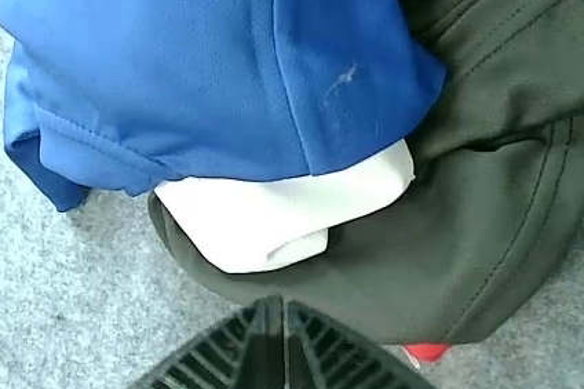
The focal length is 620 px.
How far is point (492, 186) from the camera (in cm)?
21.2
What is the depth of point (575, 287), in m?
0.231
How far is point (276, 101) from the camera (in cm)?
18.5
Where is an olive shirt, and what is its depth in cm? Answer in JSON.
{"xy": [499, 193], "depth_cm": 21.1}
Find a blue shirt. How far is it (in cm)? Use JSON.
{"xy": [194, 29], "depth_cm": 18.0}
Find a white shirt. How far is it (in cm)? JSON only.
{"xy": [285, 207], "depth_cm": 21.8}
